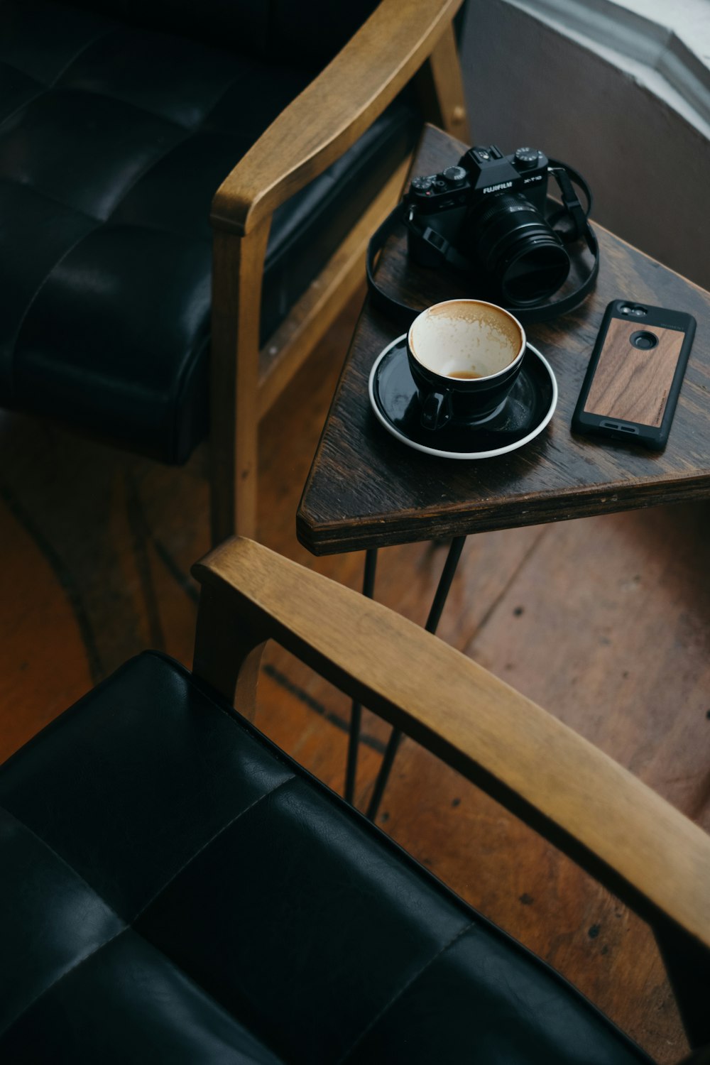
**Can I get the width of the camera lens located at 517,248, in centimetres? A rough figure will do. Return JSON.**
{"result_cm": 6}

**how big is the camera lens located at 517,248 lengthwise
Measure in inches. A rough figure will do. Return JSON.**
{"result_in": 3}

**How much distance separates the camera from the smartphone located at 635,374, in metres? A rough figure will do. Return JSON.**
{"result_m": 1.09}

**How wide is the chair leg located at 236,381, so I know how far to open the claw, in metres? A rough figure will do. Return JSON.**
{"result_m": 0.04}

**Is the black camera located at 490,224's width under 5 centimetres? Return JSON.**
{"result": false}

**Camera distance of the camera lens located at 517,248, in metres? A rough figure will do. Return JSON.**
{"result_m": 1.08}

